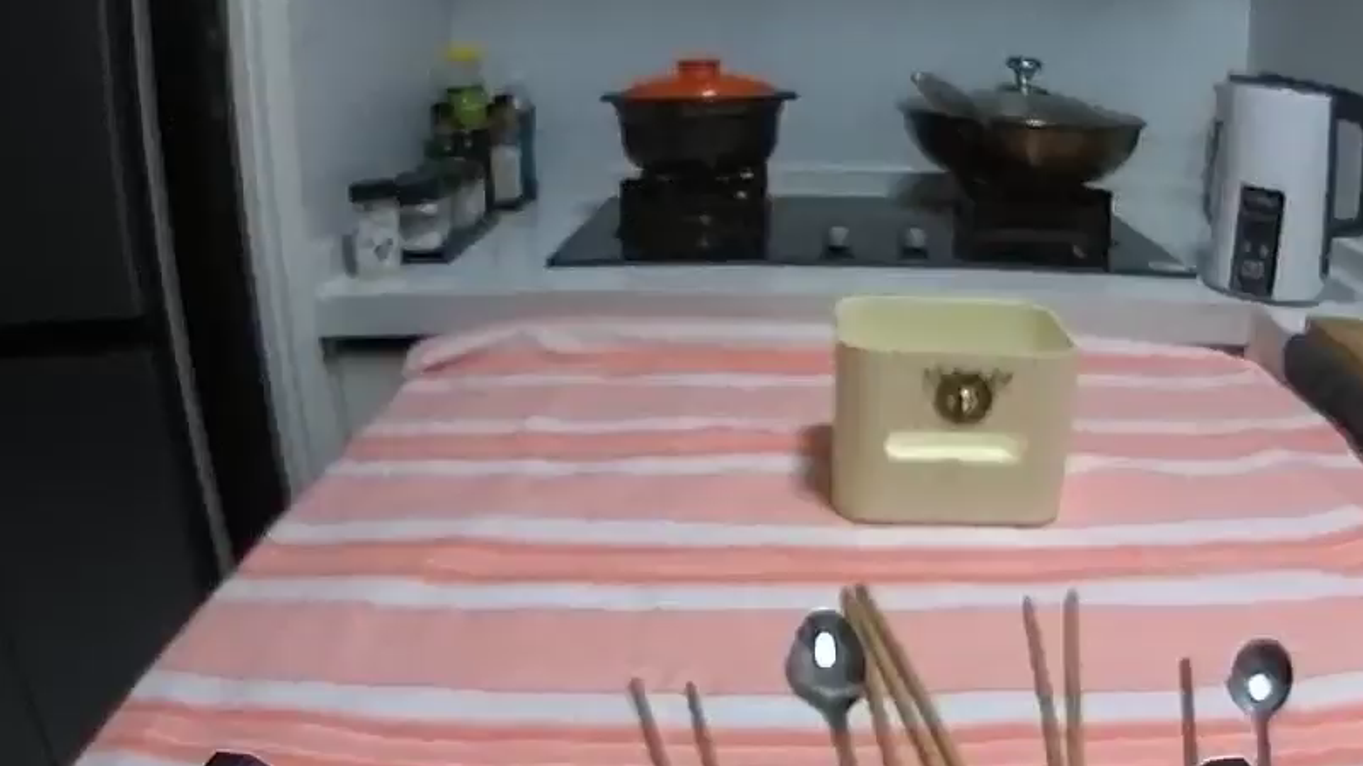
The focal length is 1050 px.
- the cream utensil box located at (955, 395)/the larger spoon located at (822, 673) closer to camera: larger spoon
- true width of the cream utensil box located at (955, 395) (centimeters): 16.0
- the smaller spoon located at (1258, 680) camera distance (centimeters): 50.7
